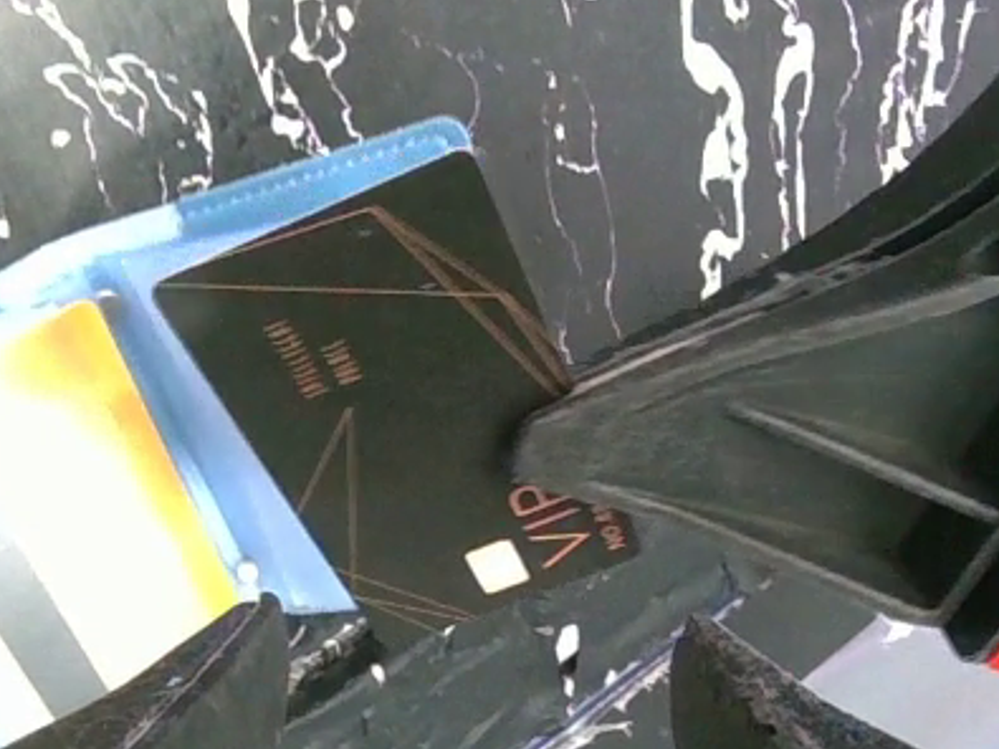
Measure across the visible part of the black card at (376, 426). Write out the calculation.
Real size ≈ 5.2 cm
Edge pixels: (270, 473), (555, 349)
Size in pixels = sqrt((555 - 270)^2 + (473 - 349)^2) = 311 px
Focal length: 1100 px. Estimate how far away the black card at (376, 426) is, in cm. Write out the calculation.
Depth = focal length * real size / size in pixels = 1100 * 5.2 / 311 = 18.4 cm
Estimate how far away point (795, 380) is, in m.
0.175
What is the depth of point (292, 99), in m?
0.243
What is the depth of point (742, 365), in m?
0.174
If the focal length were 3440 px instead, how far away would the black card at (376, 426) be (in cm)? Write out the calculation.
Depth = focal length * real size / size in pixels = 3440 * 5.2 / 311 = 57.5 cm
